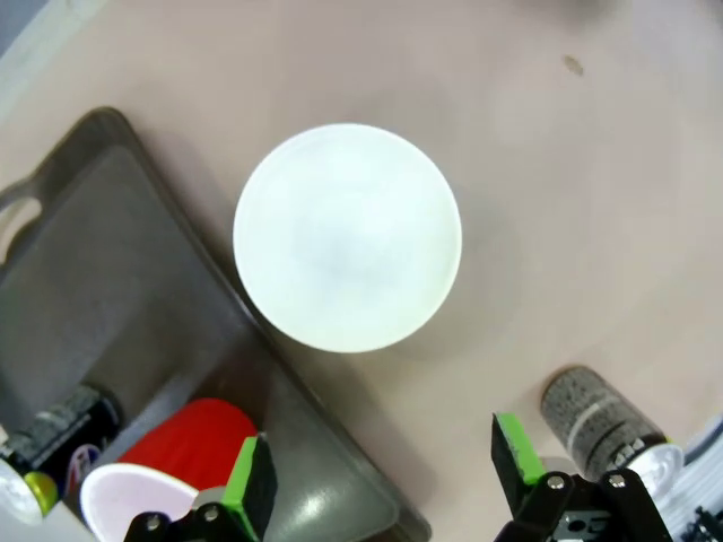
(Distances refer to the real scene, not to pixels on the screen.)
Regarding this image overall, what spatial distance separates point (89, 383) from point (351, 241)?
0.236 meters

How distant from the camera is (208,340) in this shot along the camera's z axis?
25.4 cm

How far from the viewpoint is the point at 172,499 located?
0.157 m

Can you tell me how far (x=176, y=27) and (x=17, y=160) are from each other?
163 millimetres

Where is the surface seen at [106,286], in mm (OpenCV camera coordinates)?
(-175, 6, 246)

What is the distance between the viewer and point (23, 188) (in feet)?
0.681

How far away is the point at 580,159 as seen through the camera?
234 millimetres

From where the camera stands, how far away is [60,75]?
0.708 ft

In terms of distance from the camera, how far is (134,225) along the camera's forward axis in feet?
0.781

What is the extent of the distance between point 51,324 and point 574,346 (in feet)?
1.278

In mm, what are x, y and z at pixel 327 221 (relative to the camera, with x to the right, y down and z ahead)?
(-16, -26, 194)

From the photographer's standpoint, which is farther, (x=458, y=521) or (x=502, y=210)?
(x=458, y=521)

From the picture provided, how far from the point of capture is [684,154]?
232mm

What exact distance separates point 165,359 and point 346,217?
165 mm

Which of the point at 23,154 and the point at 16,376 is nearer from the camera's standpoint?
the point at 23,154

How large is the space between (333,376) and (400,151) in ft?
0.491

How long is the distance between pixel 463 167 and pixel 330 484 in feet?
0.788

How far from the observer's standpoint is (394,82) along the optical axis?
22.5 cm

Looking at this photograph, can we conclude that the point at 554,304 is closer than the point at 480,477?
Yes

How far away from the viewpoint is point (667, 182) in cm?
23.7

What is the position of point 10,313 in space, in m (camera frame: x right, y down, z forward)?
(-0.290, 0.030, 0.250)
